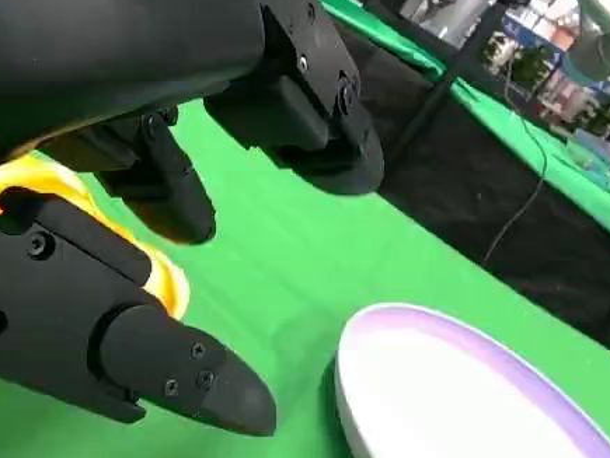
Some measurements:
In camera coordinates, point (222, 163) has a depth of 43.9 centimeters.
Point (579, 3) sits 142.3 centimeters from the camera.
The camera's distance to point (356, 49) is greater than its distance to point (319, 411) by 67.9 centimeters.
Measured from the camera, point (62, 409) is 19.0 centimeters away.
